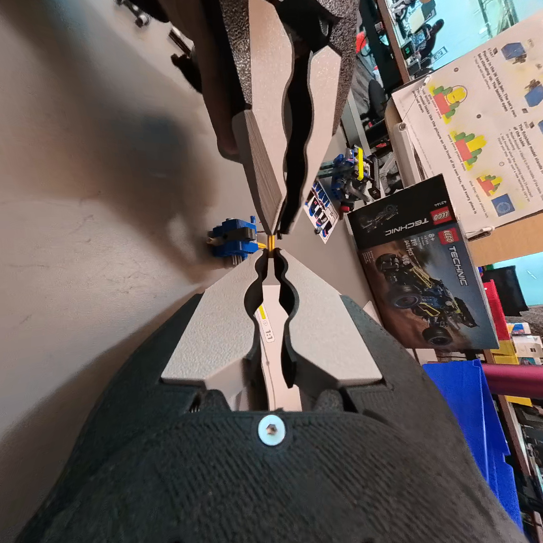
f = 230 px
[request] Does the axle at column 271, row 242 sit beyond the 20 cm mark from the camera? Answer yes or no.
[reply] no
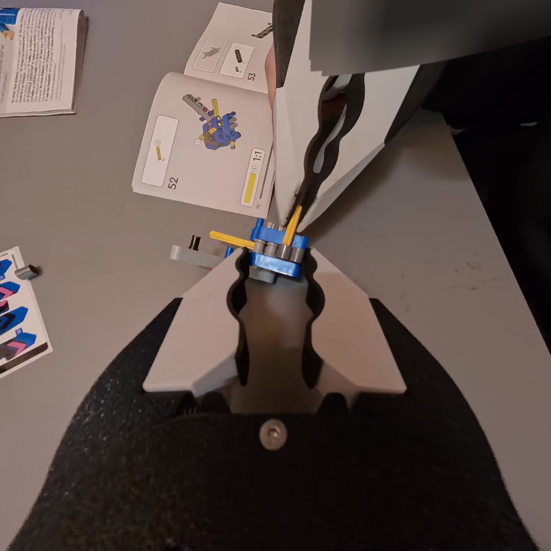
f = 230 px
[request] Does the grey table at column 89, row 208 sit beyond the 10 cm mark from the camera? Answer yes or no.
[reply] yes
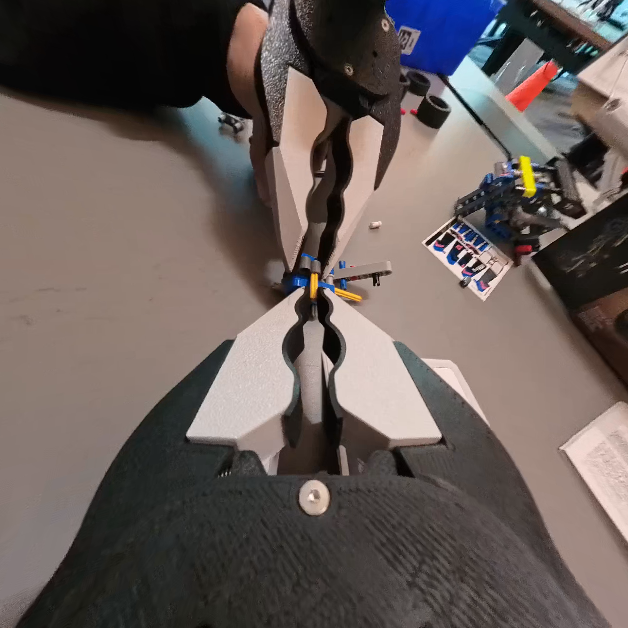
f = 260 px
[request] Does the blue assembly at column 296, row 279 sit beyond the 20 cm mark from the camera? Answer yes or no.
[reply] no
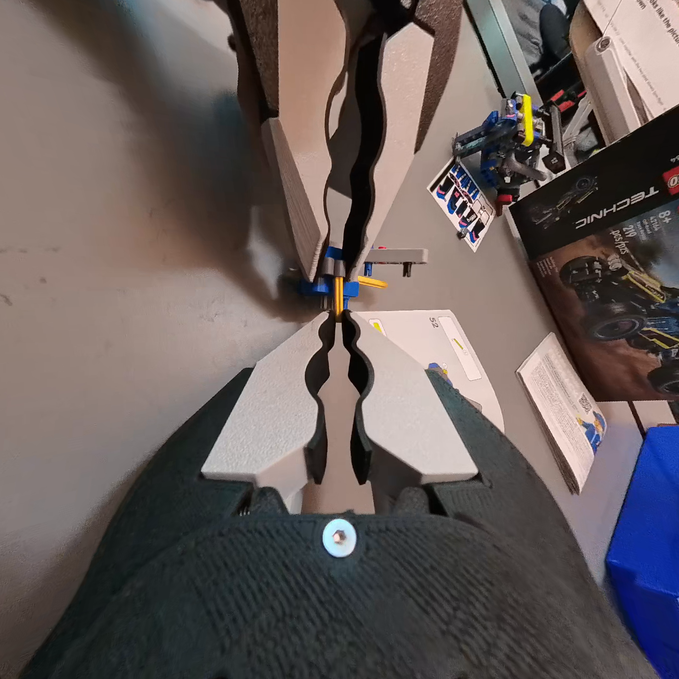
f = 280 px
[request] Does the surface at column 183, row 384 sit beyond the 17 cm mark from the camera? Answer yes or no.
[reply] no
